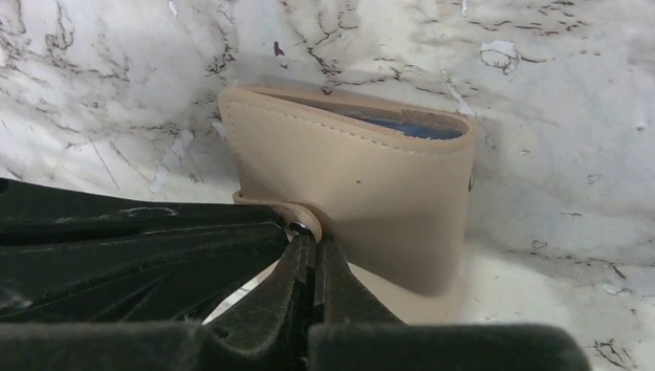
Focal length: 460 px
Input: Let me know the depth of the spot at [530, 101]. No need to be exact. Use a full sentence.
Output: From the look of it, the spot at [530, 101] is 104 mm from the camera.
Input: What's the depth of the spot at [344, 145] in this frame? No need to be exact. Use a full sentence.
Output: From the viewpoint of this photo, the spot at [344, 145] is 121 mm away.
Input: closest to cam between the spot at [18, 291] and the spot at [445, 224]? Use a full sentence.
Output: Between the spot at [18, 291] and the spot at [445, 224], the lens is nearest to the spot at [18, 291].
Input: For the spot at [356, 174] and the spot at [48, 109], whose distance to the camera is larger? Use a full sentence.
Output: Of the spot at [356, 174] and the spot at [48, 109], the camera is farther from the spot at [48, 109].
